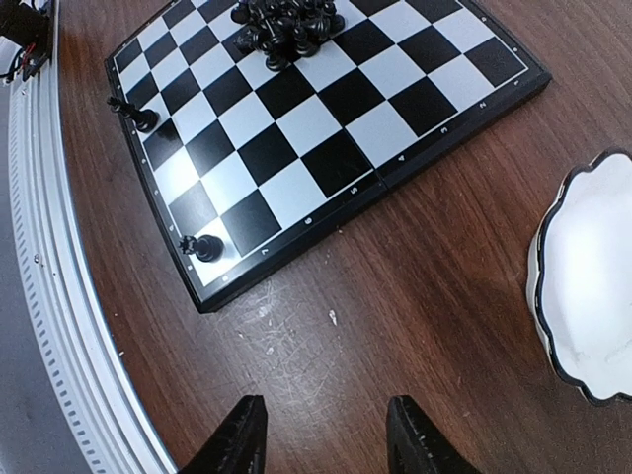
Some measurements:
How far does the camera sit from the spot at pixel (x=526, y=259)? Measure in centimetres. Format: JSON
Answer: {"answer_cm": 17.7}
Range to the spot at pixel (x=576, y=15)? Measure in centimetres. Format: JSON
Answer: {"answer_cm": 18.0}
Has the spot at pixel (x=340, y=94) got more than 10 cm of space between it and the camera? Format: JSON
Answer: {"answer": true}
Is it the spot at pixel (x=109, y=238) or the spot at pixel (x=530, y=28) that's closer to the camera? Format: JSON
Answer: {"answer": "spot at pixel (x=530, y=28)"}
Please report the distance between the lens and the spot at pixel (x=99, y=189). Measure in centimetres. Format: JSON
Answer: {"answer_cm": 26.0}
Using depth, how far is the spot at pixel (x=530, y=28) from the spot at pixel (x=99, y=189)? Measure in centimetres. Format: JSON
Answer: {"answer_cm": 39.0}
